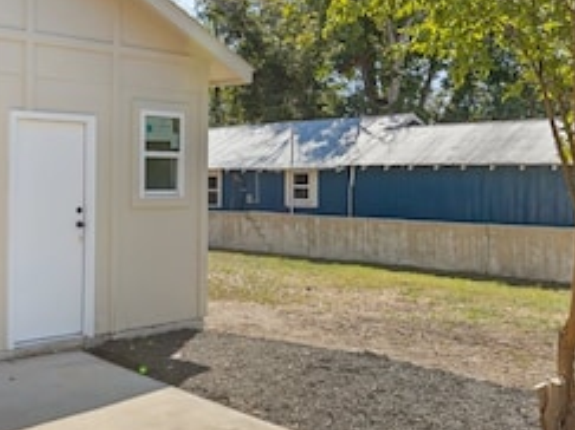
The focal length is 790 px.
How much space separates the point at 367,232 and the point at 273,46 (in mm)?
14038

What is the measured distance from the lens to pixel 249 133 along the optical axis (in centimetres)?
2207

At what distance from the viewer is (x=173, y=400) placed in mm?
5686

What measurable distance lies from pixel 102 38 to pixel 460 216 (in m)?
11.1

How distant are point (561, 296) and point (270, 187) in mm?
9510

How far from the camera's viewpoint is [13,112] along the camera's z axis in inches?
257

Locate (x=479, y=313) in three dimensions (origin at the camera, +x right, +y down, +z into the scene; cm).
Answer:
(235, 122, 1046)

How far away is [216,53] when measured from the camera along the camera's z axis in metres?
8.03

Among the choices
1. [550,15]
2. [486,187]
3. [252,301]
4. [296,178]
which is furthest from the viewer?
[296,178]

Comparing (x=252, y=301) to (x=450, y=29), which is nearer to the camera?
(x=450, y=29)

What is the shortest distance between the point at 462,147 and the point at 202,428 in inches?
504

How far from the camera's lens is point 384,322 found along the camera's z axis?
9.50 m

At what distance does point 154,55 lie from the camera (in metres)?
7.74

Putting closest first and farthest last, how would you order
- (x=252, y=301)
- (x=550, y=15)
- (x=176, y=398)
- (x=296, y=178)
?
(x=550, y=15) < (x=176, y=398) < (x=252, y=301) < (x=296, y=178)

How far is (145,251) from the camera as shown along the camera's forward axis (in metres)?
7.80

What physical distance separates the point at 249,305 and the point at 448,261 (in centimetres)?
610

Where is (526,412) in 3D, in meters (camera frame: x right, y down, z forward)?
(1.59, 1.34, 5.77)

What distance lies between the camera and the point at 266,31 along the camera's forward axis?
28.6m

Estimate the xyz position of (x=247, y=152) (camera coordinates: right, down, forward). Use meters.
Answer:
(-1.13, -1.69, 21.09)

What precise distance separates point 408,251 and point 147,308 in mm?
8698

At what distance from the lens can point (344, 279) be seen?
13431mm

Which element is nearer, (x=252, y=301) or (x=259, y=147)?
(x=252, y=301)
